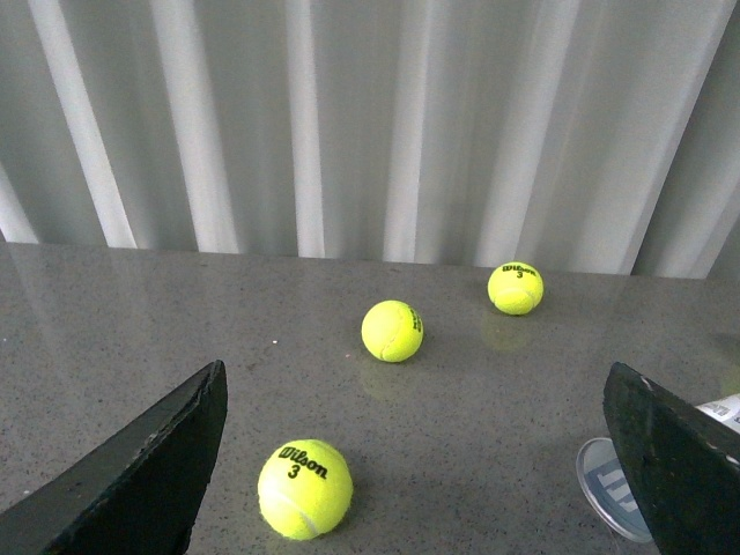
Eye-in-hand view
Measured from the camera, the spot at [318, 451] is 33.2 cm away.
Measured from the camera, the spot at [59, 245] is 69.4 cm away.
Measured from the camera, the spot at [276, 472] is 31.7 cm away.
Measured from the camera, the spot at [58, 205] is 69.7 cm away.
Measured from the camera, the spot at [237, 234] is 69.0 cm away.
